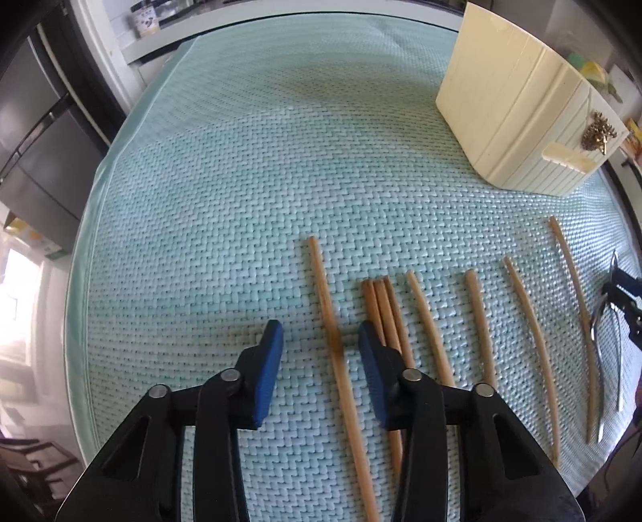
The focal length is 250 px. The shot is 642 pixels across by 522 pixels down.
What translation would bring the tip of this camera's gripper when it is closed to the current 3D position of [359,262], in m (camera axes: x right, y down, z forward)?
(0.025, -0.037, 0.024)

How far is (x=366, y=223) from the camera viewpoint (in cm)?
16.4

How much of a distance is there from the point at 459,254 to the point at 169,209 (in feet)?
0.735

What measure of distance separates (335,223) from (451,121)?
0.160 meters

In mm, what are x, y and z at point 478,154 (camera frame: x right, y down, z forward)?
(129, -90, 156)

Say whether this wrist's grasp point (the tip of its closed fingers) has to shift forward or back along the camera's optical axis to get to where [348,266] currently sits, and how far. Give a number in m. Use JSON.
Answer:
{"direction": "forward", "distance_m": 0.023}

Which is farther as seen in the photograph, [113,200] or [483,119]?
[113,200]

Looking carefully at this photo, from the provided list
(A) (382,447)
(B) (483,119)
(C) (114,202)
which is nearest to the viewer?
(A) (382,447)

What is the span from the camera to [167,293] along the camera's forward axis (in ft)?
0.488

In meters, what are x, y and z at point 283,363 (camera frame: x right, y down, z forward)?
(-0.021, 0.057, 0.135)

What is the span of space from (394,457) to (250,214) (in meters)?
0.185

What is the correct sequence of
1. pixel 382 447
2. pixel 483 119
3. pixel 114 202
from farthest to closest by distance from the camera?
pixel 114 202, pixel 483 119, pixel 382 447

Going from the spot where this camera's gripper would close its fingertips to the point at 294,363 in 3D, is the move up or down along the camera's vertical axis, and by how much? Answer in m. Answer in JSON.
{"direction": "down", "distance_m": 0.021}

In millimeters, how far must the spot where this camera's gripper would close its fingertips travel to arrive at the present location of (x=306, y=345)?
15

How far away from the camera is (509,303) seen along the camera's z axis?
0.142 meters

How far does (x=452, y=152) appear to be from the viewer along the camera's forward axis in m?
0.189

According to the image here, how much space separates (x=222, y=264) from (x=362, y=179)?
0.117 meters

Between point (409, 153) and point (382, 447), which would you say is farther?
point (409, 153)

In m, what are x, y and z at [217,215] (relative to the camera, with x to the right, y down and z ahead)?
(-0.074, -0.037, 0.168)

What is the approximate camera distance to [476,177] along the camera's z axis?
0.588 feet

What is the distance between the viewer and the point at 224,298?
148mm

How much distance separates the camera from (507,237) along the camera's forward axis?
0.160 m

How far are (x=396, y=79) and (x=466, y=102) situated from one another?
128mm

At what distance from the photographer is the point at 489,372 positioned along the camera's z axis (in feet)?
0.396

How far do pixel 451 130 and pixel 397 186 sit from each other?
11.3cm

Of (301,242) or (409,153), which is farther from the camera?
(409,153)

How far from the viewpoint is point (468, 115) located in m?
0.153
